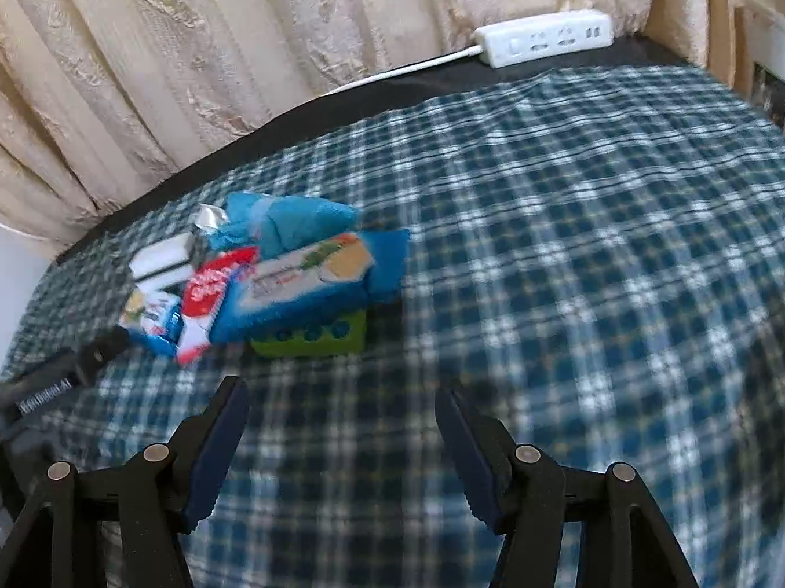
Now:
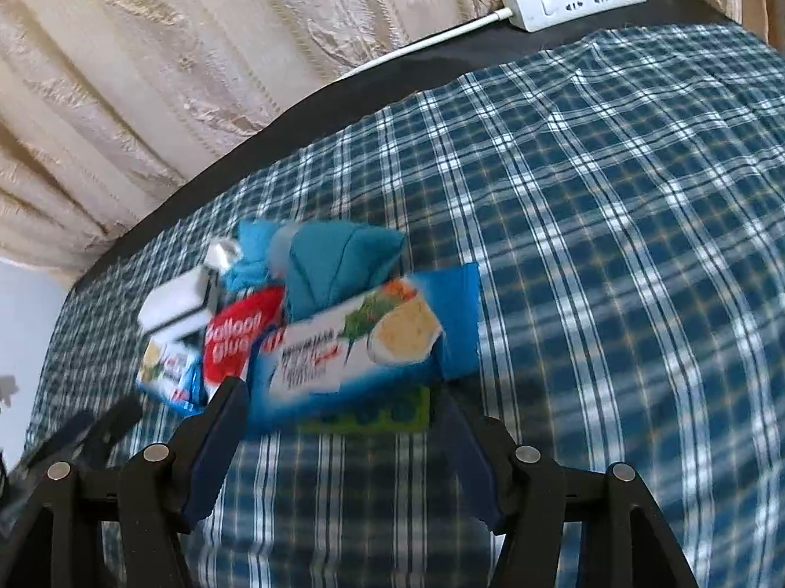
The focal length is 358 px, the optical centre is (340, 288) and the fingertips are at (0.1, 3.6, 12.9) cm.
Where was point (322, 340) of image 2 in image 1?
[284, 271]
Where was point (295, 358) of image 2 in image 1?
[262, 282]
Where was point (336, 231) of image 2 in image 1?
[306, 202]
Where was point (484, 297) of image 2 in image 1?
[415, 257]
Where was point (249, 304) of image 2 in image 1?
[228, 258]
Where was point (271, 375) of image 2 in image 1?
[242, 294]
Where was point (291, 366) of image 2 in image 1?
[259, 287]
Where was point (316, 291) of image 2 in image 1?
[284, 241]
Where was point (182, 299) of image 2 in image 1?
[169, 254]
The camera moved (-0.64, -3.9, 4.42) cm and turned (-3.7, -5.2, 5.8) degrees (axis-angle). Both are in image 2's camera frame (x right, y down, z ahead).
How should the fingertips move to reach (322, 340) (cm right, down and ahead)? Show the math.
Same point in image 1: (284, 271)
Lens distortion: small
Without the rotation = (284, 271) rotated by (3.7, 5.2, -5.8) degrees = (314, 252)
Shift in y = 252 − 340 = -88 px
Pixels from centre = 252 − 288 = -36 px
Depth = (focal length × move down − pixels from centre × move ahead) ÷ shift = (358 × (-3.9) − (-36) × 4.42) ÷ (-88) = (-1396.2 − (-159.12)) ÷ (-88) = -1237.08 ÷ (-88) = 14.1 cm
Right of the camera = (x − centre x) × depth ÷ focal length = (322 − 340) × 14.1 ÷ 358 = -0.7 cm
Down from the camera = (y − centre y) × depth ÷ focal length = (340 − 288) × 14.1 ÷ 358 = 2.0 cm
From the fingertips = (right, down, depth) − fingertips = (-0.7, 2.0, 14.1) − (0.1, 3.6, 12.9) = (-0.8, -1.6, 1.2) cm
Between the fingers? no
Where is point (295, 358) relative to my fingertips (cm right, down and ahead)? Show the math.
Same point in image 1: (262, 282)
Lens distortion: small
Without the rotation = (262, 282) rotated by (3.7, 5.2, -5.8) degrees = (294, 265)
Shift in y = 265 − 358 = -93 px
Pixels from centre = 265 − 288 = -23 px
Depth = (focal length × move down − pixels from centre × move ahead) ÷ shift = (358 × (-3.9) − (-23) × 4.42) ÷ (-93) = (-1396.2 − (-101.66)) ÷ (-93) = -1294.54 ÷ (-93) = 13.9 cm
Right of the camera = (x − centre x) × depth ÷ focal length = (295 − 340) × 13.9 ÷ 358 = -1.7 cm
Down from the camera = (y − centre y) × depth ÷ focal length = (358 − 288) × 13.9 ÷ 358 = 2.7 cm
From the fingertips = (right, down, depth) − fingertips = (-1.7, 2.7, 13.9) − (0.1, 3.6, 12.9) = (-1.8, -0.9, 1.0) cm
Between the fingers? maybe
